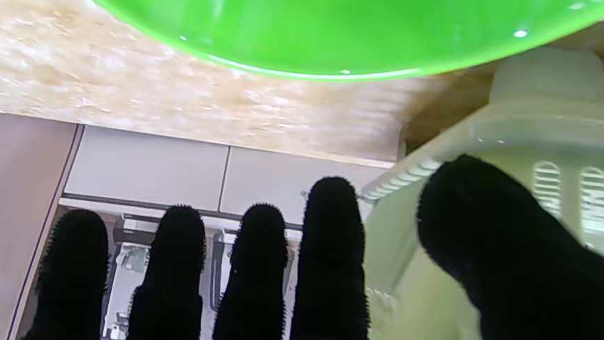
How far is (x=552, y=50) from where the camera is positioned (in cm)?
24.9

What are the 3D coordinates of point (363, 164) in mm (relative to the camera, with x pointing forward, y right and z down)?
(570, 83, -7)

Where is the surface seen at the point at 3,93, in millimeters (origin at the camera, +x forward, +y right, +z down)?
(458, -402, -106)

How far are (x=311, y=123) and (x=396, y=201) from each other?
0.151 m

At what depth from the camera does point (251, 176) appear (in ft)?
1.829

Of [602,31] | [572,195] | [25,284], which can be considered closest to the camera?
[572,195]

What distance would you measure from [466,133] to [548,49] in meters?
0.071

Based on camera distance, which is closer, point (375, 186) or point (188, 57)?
point (188, 57)

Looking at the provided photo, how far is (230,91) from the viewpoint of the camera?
14.54 inches

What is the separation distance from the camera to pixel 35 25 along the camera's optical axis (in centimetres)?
28.1

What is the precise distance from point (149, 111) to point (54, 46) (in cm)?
15.6

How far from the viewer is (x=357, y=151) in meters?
0.516

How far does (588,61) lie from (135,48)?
30.0cm

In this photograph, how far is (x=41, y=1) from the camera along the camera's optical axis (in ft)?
0.813

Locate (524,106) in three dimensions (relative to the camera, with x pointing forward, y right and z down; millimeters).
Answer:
(217, 109, -31)

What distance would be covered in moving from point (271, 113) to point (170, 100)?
114 millimetres

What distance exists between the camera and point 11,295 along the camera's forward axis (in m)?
0.468

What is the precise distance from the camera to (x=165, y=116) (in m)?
0.473

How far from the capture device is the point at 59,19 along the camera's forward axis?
269 millimetres

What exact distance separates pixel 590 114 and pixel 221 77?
0.830 ft

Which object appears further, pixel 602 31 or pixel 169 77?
pixel 169 77

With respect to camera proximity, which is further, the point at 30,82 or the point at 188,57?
the point at 30,82

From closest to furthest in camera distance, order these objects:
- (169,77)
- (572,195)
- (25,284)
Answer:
(572,195) → (169,77) → (25,284)
